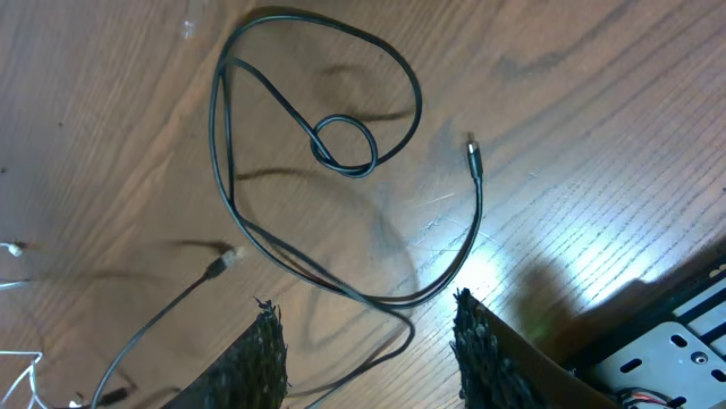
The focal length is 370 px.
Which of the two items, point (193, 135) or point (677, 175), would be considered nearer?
point (677, 175)

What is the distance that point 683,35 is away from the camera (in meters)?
0.229

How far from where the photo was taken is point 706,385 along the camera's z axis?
0.248 meters

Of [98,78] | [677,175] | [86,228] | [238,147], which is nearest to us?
[677,175]

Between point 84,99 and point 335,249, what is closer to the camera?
point 335,249

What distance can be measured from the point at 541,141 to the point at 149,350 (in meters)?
0.485

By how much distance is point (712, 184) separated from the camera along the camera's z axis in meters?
0.245

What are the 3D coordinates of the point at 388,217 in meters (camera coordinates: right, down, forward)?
(0.025, 0.013, 0.315)

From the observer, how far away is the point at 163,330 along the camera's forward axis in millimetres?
429

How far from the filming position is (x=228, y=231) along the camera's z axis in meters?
0.365

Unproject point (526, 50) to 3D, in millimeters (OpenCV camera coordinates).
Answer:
(116, -106, 254)

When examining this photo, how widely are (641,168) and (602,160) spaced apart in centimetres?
2.5

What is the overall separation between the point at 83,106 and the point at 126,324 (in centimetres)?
25.7

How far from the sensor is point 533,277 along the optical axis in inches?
11.60

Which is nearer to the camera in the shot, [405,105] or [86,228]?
[405,105]

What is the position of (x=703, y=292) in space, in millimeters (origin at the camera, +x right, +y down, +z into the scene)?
(236, 62, 250)

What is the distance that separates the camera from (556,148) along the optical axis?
265 millimetres

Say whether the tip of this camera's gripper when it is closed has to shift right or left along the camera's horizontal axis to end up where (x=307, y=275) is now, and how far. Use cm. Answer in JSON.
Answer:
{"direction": "left", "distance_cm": 4.9}

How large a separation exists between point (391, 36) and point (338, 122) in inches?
3.03

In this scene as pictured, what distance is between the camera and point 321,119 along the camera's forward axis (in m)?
0.308

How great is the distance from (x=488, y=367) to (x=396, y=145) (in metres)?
0.242

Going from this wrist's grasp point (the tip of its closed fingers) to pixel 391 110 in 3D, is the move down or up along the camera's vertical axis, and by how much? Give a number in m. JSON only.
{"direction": "up", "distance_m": 0.107}

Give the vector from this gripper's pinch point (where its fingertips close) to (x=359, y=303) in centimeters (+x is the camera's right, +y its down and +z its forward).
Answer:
(0.0, 6.0, 25.1)

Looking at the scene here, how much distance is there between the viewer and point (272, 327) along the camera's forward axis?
0.088m

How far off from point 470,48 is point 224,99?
212mm

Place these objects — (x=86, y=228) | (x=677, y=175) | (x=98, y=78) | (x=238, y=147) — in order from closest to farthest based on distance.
1. (x=677, y=175)
2. (x=238, y=147)
3. (x=98, y=78)
4. (x=86, y=228)

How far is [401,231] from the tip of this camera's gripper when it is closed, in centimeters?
22.3
